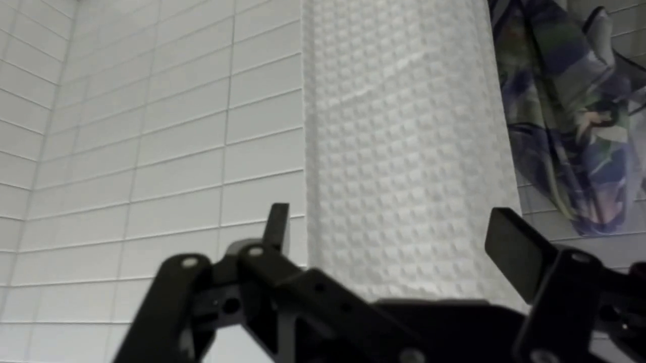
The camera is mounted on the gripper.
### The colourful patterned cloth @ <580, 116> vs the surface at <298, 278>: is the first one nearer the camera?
no

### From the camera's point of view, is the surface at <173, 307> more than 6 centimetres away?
yes

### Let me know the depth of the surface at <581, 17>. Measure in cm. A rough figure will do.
about 91 centimetres

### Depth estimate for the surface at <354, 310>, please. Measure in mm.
about 84 millimetres

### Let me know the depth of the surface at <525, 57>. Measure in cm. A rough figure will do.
about 94 centimetres

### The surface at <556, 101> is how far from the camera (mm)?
about 914 millimetres

